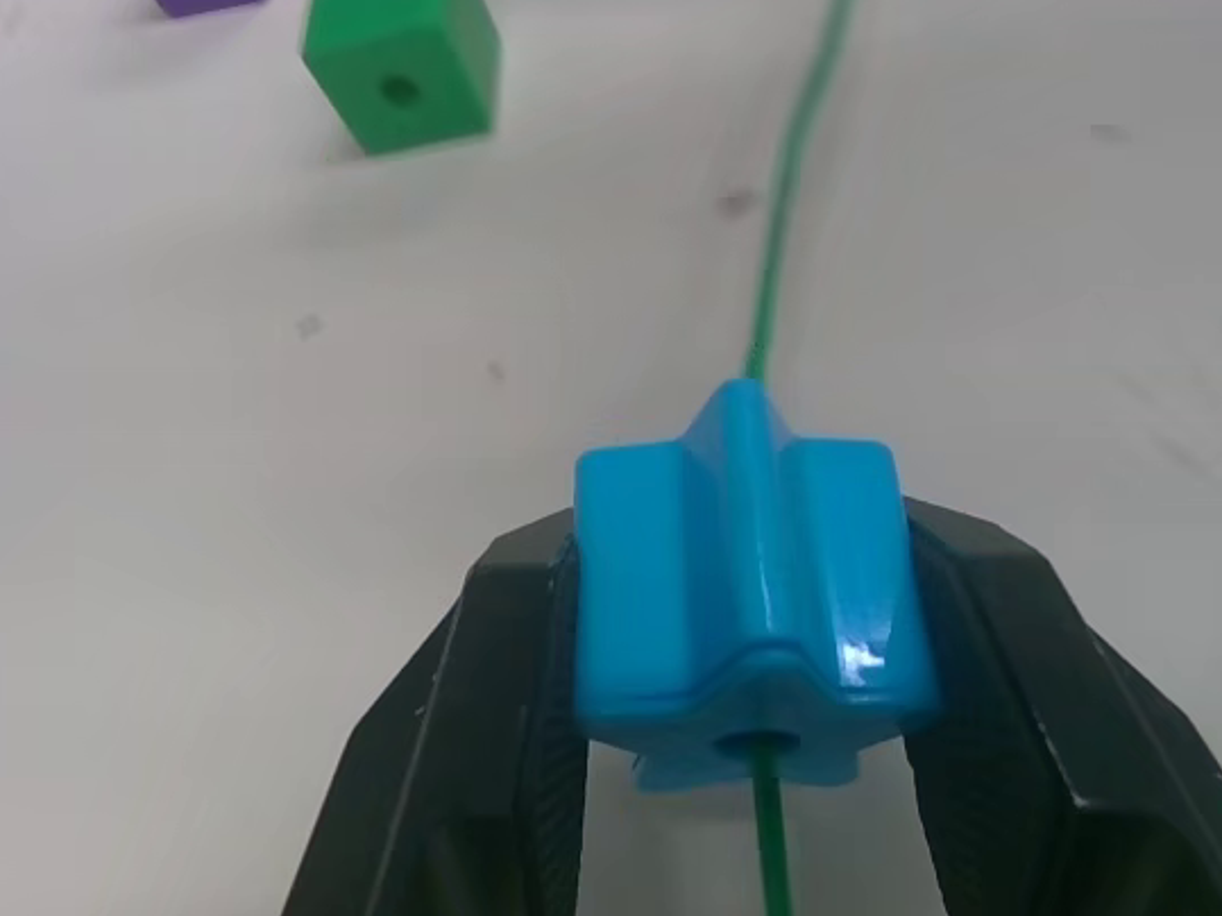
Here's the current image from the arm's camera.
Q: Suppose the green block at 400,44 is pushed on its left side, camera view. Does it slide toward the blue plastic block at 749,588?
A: yes
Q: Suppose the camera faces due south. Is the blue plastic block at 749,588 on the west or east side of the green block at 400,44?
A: west
